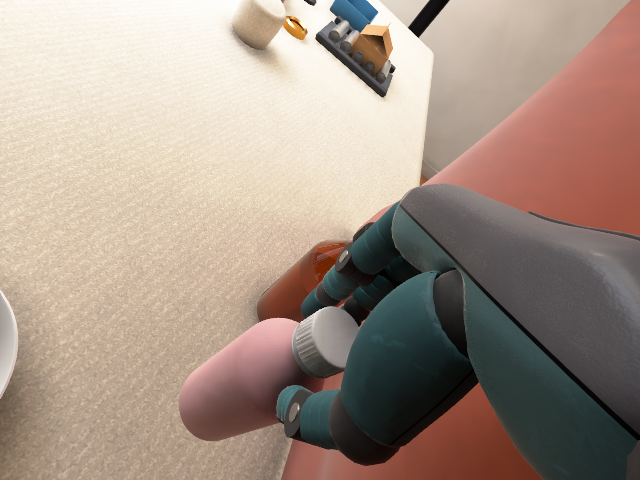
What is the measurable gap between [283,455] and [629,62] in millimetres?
478

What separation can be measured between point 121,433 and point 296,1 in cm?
117.8

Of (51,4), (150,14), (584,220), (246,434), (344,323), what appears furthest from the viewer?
(150,14)

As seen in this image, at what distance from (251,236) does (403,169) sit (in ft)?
1.720

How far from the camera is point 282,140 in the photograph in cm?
65.3

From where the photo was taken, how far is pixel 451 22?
6.836ft

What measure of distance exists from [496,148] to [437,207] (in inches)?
11.94

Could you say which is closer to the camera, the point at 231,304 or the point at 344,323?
the point at 344,323

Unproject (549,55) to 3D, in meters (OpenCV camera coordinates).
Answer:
(1.370, -1.102, 2.062)

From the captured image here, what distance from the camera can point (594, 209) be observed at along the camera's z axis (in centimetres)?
20.7

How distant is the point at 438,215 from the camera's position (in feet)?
0.326

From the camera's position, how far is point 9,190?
1.149 ft

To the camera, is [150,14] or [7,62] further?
[150,14]

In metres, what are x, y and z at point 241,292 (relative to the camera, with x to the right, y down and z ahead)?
(-0.100, 0.067, 0.439)

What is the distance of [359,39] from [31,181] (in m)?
0.931

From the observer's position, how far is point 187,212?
0.455m

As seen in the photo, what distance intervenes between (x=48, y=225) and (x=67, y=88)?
8.32 inches

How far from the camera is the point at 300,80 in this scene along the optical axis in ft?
2.670

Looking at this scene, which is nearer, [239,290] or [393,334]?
[393,334]

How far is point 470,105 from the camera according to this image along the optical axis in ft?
7.742

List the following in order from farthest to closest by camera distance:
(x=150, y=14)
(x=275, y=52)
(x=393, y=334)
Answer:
1. (x=275, y=52)
2. (x=150, y=14)
3. (x=393, y=334)

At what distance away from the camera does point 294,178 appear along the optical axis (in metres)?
0.615

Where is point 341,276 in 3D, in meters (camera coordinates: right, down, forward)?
(0.010, 0.017, 0.159)
